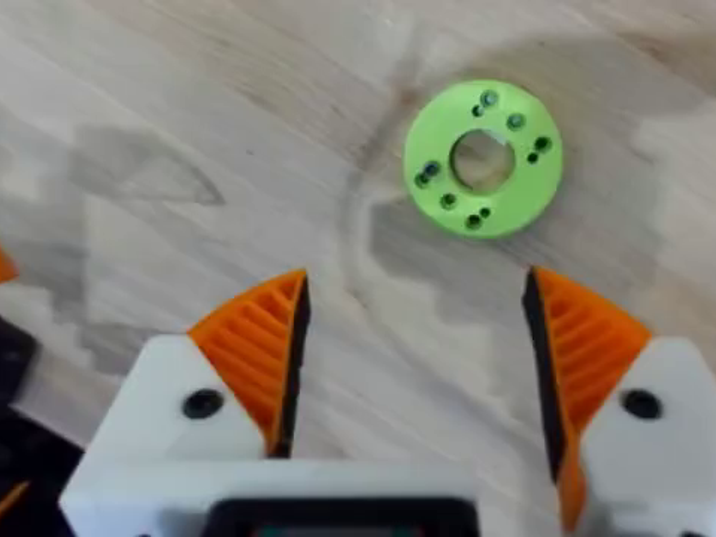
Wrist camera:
Q: Report the depth value at the green disc near (484, 158). Report lengths in cm. No need to be exact. Number only.
A: 32
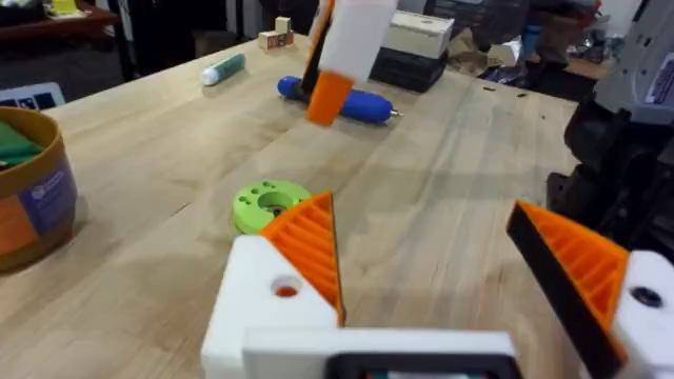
Q: Report the depth value at the holder near (251, 212). Report lengths in cm. No need to be exact. Number only.
A: 40
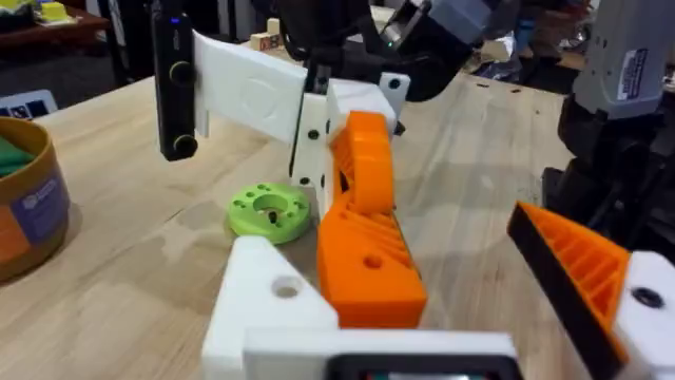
Q: Report the depth value at the wedge near (364, 238). Report lengths in cm. No need to be exact. Number only.
A: 17
